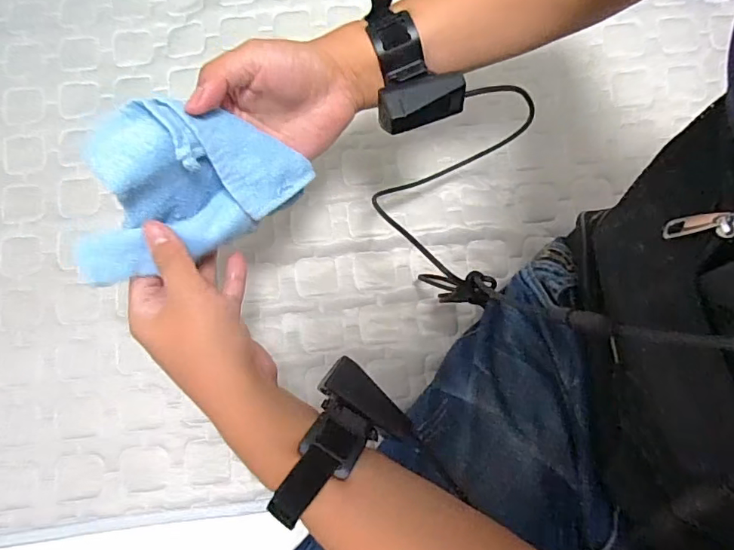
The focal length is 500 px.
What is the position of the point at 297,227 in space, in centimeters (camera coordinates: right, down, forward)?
(-8.1, -5.6, 58.0)

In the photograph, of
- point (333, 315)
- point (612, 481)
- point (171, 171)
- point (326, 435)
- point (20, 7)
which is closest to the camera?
point (326, 435)

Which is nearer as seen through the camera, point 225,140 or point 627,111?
point 225,140

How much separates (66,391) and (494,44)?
1.800 feet

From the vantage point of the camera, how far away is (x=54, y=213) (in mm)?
579

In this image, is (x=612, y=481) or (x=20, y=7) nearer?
(x=612, y=481)

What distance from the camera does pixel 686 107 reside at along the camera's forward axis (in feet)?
1.995

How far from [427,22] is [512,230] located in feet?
0.914

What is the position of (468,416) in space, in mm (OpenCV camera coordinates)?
(84, 117, 410)

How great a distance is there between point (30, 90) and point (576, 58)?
0.671 meters

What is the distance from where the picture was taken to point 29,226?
0.575 meters

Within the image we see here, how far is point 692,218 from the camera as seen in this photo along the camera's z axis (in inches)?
10.10

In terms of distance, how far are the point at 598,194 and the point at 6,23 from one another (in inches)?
30.24

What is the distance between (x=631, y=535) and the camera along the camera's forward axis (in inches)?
14.69

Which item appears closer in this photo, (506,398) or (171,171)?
(171,171)

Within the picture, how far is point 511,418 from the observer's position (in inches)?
15.77

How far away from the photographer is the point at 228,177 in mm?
364

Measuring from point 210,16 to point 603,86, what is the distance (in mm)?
496

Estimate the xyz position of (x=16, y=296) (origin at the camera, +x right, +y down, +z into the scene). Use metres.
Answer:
(-0.395, 0.024, 0.559)

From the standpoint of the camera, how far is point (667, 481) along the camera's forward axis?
36.1cm

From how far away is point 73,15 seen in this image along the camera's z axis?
632 mm

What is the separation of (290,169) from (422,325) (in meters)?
0.263

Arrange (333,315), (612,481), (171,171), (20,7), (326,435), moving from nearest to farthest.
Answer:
(326,435)
(171,171)
(612,481)
(333,315)
(20,7)
